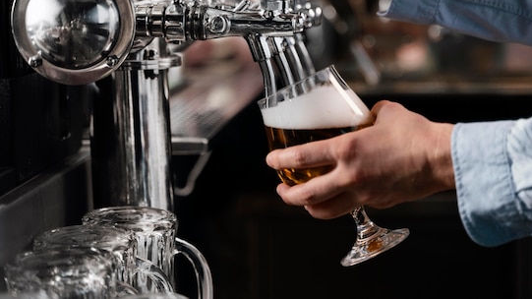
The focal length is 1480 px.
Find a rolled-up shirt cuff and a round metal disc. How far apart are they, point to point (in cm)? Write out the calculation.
Rolled-up shirt cuff: at (486, 183), depth ≈ 134.2 cm
Round metal disc: at (73, 21), depth ≈ 127.6 cm
Gap across the image ≈ 39.0 cm
Depth gap = 134.2 - 127.6 = 6.6 cm
Distance = √(gap across the image² + depth gap²) = √(39.0² + 6.6²) = 39.6 cm
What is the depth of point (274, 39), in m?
1.390
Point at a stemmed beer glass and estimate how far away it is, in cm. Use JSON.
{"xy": [316, 124], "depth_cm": 136.8}
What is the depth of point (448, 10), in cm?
188.1
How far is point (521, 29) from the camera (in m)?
1.914
